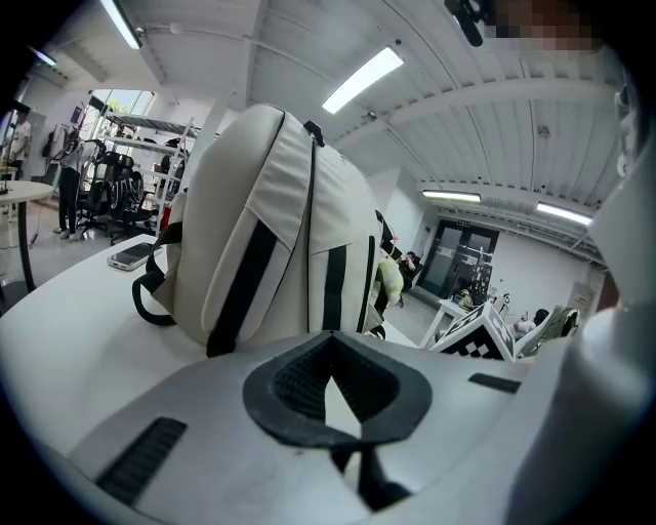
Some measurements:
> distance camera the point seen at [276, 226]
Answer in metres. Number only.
0.16
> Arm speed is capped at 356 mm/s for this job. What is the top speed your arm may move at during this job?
Your arm may move at up to 356 mm/s.
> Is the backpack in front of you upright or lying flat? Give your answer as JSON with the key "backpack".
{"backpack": "upright"}
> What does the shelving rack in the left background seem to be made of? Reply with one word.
Metal
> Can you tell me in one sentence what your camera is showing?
A pale backpack with black stripes stands on a white table next to a phone, in a bright workshop-like room with shelving, people and ceiling lights behind it.
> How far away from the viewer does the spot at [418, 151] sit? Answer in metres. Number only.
2.29
